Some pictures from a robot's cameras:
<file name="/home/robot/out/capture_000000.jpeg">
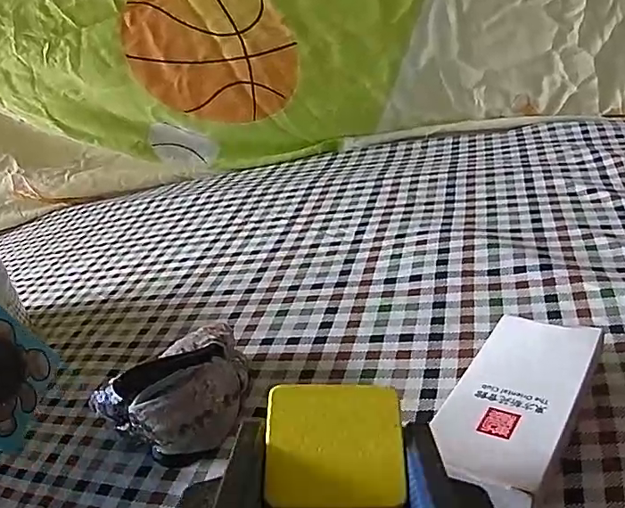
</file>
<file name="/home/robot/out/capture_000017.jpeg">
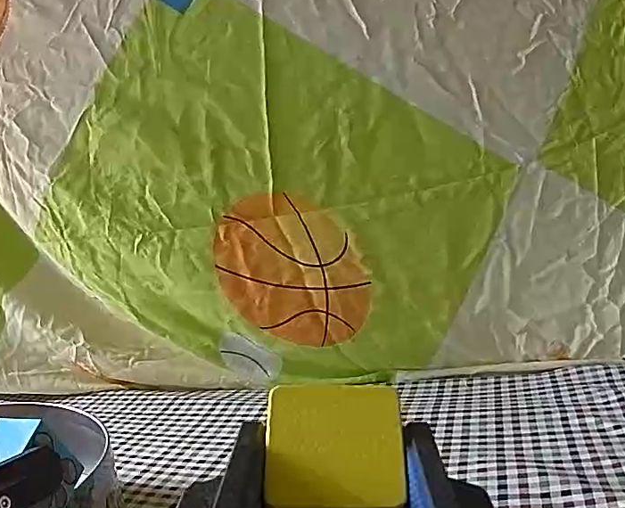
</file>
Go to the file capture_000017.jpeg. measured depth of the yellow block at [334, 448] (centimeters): 10.4
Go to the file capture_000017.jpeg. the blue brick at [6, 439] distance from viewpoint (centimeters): 17.9
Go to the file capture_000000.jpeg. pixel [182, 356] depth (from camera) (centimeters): 20.5
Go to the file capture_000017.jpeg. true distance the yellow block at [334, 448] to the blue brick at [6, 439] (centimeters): 14.8
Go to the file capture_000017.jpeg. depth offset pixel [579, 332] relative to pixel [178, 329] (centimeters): -8.7
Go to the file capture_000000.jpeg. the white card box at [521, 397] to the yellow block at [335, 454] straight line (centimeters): 8.1
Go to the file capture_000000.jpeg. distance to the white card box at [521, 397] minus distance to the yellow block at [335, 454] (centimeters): 5.4
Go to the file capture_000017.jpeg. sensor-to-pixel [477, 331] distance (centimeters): 51.4
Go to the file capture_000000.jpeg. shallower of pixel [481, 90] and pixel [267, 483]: pixel [267, 483]
